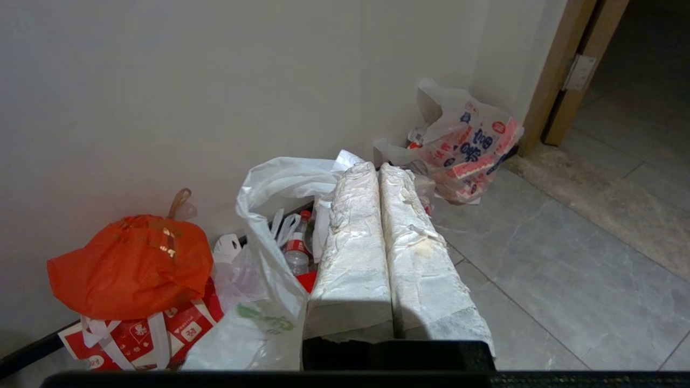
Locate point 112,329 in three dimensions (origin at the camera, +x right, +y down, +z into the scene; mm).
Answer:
(-394, 223, 585)

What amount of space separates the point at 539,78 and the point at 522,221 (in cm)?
40.9

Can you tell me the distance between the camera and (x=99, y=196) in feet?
2.143

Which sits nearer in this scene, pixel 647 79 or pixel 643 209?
pixel 643 209

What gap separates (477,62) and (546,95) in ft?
0.751

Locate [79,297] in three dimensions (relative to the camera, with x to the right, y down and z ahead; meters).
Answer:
(-0.421, 0.159, 0.548)

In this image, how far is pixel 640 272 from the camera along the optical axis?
2.759 ft

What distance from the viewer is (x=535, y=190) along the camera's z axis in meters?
1.051

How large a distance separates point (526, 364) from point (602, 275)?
1.055ft

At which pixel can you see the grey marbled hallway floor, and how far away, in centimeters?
[566, 281], 83.5 centimeters

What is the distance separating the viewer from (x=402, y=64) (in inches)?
35.16

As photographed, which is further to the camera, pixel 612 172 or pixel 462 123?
pixel 612 172

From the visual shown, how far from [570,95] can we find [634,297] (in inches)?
23.45

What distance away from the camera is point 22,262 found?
0.644 metres

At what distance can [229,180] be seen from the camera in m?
0.800

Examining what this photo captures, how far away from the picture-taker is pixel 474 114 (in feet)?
3.091

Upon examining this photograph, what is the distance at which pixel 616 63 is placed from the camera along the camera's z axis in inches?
62.80

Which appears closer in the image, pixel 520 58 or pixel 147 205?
pixel 147 205
